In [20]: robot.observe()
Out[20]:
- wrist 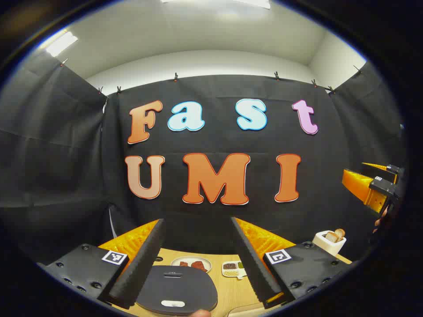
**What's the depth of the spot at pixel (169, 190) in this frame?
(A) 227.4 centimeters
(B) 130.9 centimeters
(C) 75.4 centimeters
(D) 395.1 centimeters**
(C)

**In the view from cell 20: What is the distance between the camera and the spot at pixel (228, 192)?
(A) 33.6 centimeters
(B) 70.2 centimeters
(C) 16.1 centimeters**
(B)

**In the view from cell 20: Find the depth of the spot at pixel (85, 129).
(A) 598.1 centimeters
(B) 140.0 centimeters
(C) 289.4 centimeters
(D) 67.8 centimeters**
(D)

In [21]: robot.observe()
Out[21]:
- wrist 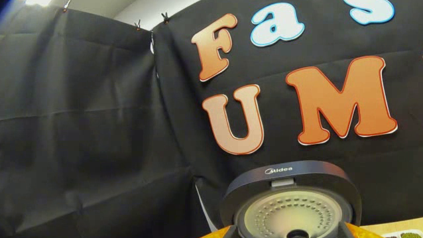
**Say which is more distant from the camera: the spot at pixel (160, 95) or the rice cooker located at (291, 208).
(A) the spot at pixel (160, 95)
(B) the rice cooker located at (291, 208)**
(A)

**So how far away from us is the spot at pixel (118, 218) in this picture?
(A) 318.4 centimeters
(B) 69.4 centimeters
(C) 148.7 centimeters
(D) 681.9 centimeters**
(B)

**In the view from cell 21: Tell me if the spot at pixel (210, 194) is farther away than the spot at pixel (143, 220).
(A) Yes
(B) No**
(A)

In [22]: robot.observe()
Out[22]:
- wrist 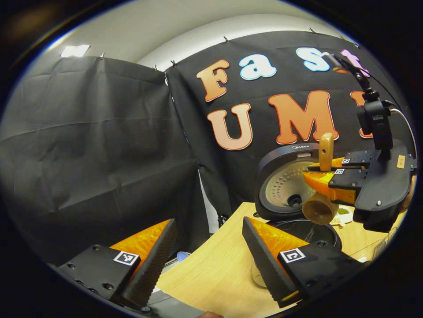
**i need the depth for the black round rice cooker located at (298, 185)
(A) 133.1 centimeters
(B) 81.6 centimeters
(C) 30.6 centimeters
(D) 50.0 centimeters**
(C)

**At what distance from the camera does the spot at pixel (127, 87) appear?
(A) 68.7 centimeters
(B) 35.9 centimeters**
(A)

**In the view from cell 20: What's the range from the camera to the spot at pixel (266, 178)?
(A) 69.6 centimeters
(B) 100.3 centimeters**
(A)

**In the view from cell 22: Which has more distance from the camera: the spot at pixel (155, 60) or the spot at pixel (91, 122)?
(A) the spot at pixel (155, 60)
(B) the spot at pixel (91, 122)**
(A)

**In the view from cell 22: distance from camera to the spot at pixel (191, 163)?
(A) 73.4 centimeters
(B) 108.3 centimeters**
(B)

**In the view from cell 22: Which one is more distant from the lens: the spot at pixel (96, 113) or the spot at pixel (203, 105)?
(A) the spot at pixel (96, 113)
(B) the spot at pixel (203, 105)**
(B)

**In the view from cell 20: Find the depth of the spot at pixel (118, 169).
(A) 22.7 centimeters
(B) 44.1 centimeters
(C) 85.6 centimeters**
(C)

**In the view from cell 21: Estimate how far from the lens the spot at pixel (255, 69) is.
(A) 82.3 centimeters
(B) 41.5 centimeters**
(A)

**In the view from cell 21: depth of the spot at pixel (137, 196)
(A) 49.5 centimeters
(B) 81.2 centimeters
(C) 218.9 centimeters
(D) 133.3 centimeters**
(B)

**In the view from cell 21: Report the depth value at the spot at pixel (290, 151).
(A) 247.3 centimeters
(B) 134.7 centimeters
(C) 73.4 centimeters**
(C)

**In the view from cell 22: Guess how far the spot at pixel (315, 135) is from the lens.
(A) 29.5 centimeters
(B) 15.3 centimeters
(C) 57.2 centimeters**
(C)

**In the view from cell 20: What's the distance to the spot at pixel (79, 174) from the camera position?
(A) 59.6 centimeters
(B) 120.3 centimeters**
(A)

